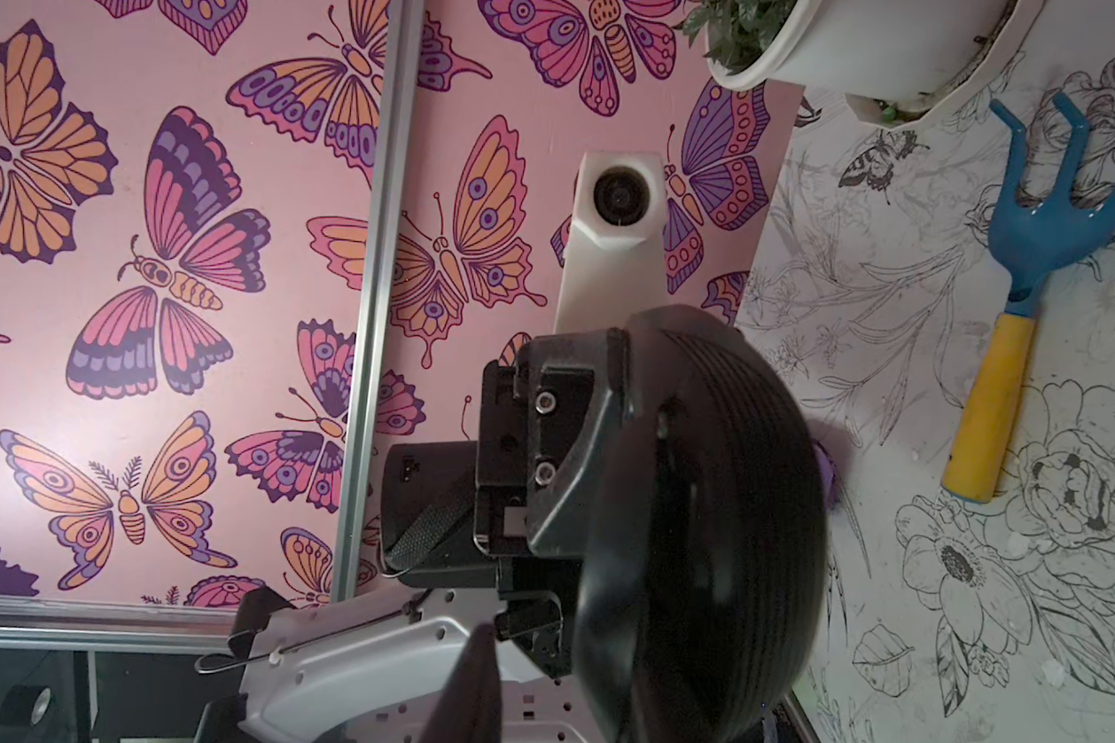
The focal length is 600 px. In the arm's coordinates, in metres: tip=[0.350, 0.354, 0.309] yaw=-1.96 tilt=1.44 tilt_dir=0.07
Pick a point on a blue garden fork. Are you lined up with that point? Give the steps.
Blue garden fork: pixel (1057, 232)
Spot straight below the gripper: (579, 658)
Offset right in the image ≈ -0.051 m (as if seen from straight overhead; perspective puts the point's pixel right of the landing spot)
Offset up in the image ≈ 0.211 m
Image right, in the arm's axes = (cos(yaw), sin(yaw)) = (cos(-1.96), sin(-1.96)) = (-0.379, -0.925)
Image up, in the arm's axes = (-sin(yaw), cos(yaw)) = (0.925, -0.379)
Move = offset right · image right + offset up · image up = -0.051 · (-0.379, -0.925) + 0.211 · (0.925, -0.379) = (0.215, -0.033) m
Goal = tip + move = (0.350, 0.354) + (0.215, -0.033) = (0.565, 0.321) m
Distance to move = √(0.215² + (-0.033)²) = 0.218 m
Lined up (within 0.02 m)? 0.218 ≥ 0.02, so no
